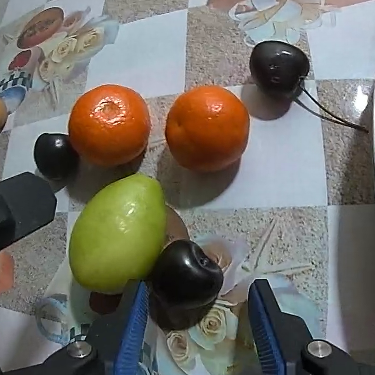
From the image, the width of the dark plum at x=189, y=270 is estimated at 27 millimetres.
